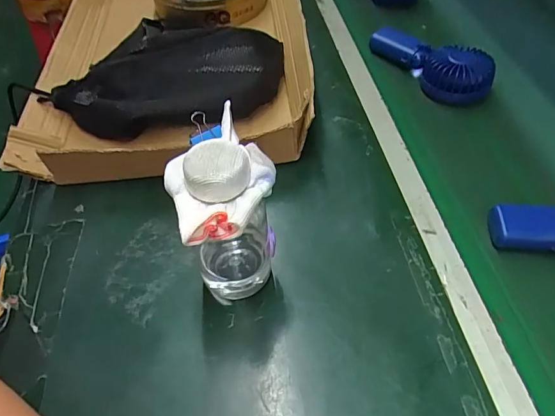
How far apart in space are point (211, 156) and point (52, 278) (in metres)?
0.221

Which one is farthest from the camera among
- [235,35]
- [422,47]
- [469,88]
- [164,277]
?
[422,47]

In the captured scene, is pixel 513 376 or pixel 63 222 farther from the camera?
pixel 63 222

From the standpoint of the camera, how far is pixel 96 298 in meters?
0.374

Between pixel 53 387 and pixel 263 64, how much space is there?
0.398 metres

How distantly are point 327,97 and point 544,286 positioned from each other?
31.5 centimetres

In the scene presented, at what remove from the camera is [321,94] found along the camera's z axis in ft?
1.746

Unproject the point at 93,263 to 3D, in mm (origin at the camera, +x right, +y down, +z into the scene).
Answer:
(-175, 53, 394)

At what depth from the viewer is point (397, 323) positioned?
35.6 centimetres

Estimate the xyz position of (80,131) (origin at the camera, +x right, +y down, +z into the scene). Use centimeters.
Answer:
(-23.6, -9.1, 49.5)

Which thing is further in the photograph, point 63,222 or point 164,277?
point 63,222

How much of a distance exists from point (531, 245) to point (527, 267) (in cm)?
2.1

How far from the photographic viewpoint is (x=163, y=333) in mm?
351

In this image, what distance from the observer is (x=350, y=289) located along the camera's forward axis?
378 mm

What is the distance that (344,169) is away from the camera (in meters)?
0.475

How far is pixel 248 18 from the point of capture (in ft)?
2.382

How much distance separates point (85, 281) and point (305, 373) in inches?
8.50

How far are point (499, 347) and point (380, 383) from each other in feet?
0.354

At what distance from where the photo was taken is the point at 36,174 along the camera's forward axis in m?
0.438

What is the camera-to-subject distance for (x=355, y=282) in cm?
38.1

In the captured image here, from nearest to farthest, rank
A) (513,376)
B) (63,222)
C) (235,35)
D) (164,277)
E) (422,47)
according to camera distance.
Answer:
(513,376)
(164,277)
(63,222)
(235,35)
(422,47)

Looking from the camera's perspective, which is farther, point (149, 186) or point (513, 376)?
point (149, 186)

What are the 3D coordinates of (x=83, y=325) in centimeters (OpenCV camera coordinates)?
(-16.9, 10.2, 36.0)
